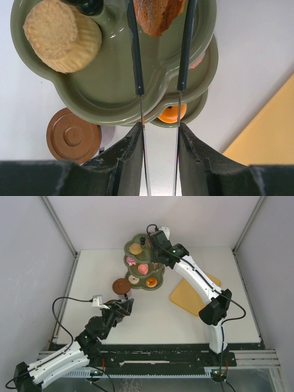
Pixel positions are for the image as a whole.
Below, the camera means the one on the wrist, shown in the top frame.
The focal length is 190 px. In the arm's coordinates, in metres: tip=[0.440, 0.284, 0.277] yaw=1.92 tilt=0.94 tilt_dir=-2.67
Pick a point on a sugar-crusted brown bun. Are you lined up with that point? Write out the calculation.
Sugar-crusted brown bun: at (160, 15)
Going straight down, the gripper lands at: (181, 116)
Error right in the image ≈ 0.002 m
Error up in the image ≈ 0.079 m
Image right, in the arm's axes = (cos(yaw), sin(yaw)) = (cos(1.92), sin(1.92)) = (-0.342, 0.940)
Image up, in the arm's axes = (-sin(yaw), cos(yaw)) = (-0.940, -0.342)
Move = error right × image right + error up × image up = 0.002 × (-0.342, 0.940) + 0.079 × (-0.940, -0.342) = (-0.075, -0.025) m
Target = tip + move = (0.440, 0.284) + (-0.075, -0.025) = (0.365, 0.259) m
Distance to move = √((-0.075)² + (-0.025)²) = 0.079 m
Lined up (within 0.02 m)? 0.079 ≥ 0.02, so no
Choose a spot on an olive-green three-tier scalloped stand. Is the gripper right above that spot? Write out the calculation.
Olive-green three-tier scalloped stand: at (108, 95)
Going straight down, the gripper lands at: (181, 116)
Error right in the image ≈ -0.057 m
Error up in the image ≈ 0.026 m
Image right, in the arm's axes = (cos(yaw), sin(yaw)) = (cos(1.92), sin(1.92)) = (-0.342, 0.940)
Image up, in the arm's axes = (-sin(yaw), cos(yaw)) = (-0.940, -0.342)
Move = error right × image right + error up × image up = -0.057 × (-0.342, 0.940) + 0.026 × (-0.940, -0.342) = (-0.005, -0.062) m
Target = tip + move = (0.440, 0.284) + (-0.005, -0.062) = (0.435, 0.222) m
Distance to move = √((-0.005)² + (-0.062)²) = 0.062 m
Lined up (within 0.02 m)? 0.062 ≥ 0.02, so no
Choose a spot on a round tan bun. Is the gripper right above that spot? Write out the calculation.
Round tan bun: at (60, 36)
Going straight down, the gripper lands at: (181, 116)
Error right in the image ≈ -0.085 m
Error up in the image ≈ 0.074 m
Image right, in the arm's axes = (cos(yaw), sin(yaw)) = (cos(1.92), sin(1.92)) = (-0.342, 0.940)
Image up, in the arm's axes = (-sin(yaw), cos(yaw)) = (-0.940, -0.342)
Move = error right × image right + error up × image up = -0.085 × (-0.342, 0.940) + 0.074 × (-0.940, -0.342) = (-0.040, -0.105) m
Target = tip + move = (0.440, 0.284) + (-0.040, -0.105) = (0.400, 0.179) m
Distance to move = √((-0.040)² + (-0.105)²) = 0.112 m
Lined up (within 0.02 m)? 0.112 ≥ 0.02, so no
